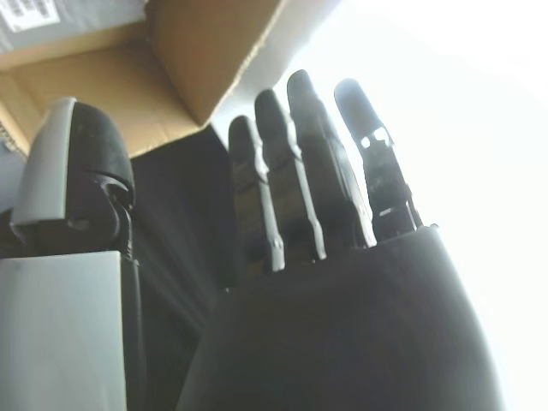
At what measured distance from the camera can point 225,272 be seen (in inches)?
32.40

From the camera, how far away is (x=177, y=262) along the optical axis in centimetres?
82.8

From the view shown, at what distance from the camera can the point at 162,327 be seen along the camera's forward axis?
2.759 feet

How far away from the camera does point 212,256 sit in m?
0.823

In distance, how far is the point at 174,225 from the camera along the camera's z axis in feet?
2.700

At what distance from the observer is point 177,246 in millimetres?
825

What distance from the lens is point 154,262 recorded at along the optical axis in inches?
32.70

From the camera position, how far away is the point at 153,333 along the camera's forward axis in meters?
0.843

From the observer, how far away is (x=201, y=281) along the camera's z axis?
828 millimetres
